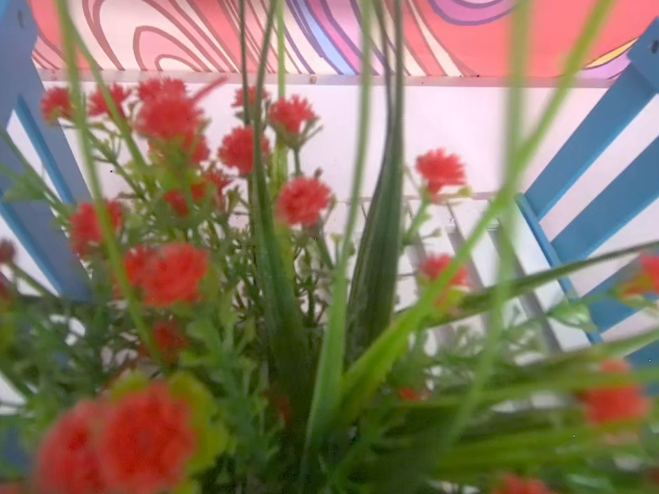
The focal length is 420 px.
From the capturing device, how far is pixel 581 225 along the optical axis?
27.7 cm

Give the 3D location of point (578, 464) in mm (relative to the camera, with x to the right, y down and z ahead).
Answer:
(42, 34, 77)

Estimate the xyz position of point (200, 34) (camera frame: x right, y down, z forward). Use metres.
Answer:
(-0.111, -0.170, 0.342)

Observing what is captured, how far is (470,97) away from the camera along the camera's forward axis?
396mm

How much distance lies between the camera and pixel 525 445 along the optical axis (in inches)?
3.01

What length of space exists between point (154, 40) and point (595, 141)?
0.333m

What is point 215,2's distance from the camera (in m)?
0.327

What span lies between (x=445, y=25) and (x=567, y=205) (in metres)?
0.189

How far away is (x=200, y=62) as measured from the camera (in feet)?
1.175

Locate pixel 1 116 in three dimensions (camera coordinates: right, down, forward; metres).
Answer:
(-0.102, -0.038, 0.120)

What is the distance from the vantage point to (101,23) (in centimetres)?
31.5

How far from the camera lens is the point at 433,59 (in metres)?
0.419

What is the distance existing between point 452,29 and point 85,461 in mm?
437

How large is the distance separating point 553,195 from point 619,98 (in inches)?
2.92

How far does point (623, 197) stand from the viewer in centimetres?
25.0

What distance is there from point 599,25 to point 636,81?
241mm

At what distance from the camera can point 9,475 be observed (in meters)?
0.071
